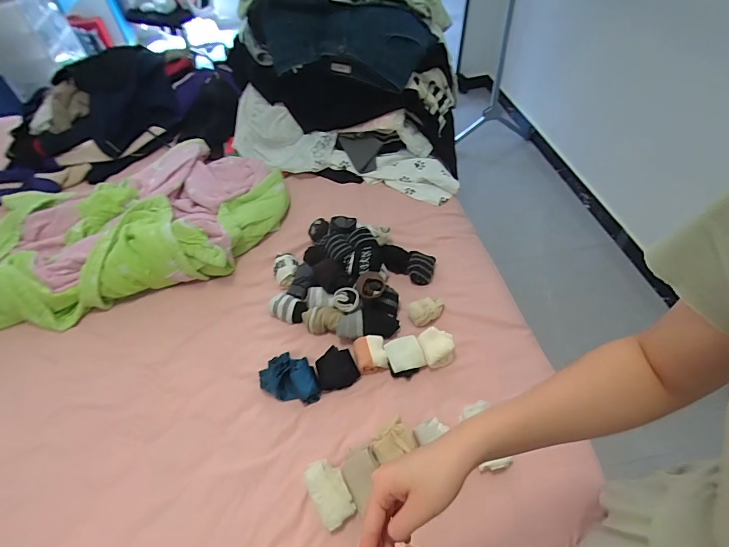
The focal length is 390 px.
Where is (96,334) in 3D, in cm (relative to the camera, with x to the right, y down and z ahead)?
(-63.5, 14.5, 90.1)

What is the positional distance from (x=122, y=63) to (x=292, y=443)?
1.475 m

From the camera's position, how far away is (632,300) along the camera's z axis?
161.9 cm

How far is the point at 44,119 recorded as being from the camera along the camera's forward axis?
1.238 m

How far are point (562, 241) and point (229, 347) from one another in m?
1.496

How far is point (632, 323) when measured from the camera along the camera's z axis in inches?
63.12

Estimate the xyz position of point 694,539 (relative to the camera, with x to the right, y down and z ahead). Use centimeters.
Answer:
(30.6, 24.8, 37.6)

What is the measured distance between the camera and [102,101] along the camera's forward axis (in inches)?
53.30

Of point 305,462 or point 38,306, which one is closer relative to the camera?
point 305,462

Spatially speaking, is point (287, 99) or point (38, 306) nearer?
point (38, 306)

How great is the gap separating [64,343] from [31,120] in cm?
87.4

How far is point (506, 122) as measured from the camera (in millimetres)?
2218

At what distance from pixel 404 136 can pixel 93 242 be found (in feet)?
2.907

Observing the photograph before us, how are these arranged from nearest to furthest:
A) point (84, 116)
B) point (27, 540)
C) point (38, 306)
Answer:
point (27, 540), point (38, 306), point (84, 116)

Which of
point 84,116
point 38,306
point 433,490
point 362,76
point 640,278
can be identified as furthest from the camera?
point 640,278

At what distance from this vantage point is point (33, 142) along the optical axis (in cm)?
124.3

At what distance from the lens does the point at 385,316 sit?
2.793 ft

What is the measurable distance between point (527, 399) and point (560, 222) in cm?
170.4

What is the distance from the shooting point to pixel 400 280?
0.941 m

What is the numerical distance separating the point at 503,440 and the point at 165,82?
5.331ft

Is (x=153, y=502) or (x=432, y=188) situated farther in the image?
(x=432, y=188)

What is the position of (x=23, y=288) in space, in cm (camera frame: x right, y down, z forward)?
(-79.4, 3.5, 87.8)

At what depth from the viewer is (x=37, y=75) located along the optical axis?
2.098 meters
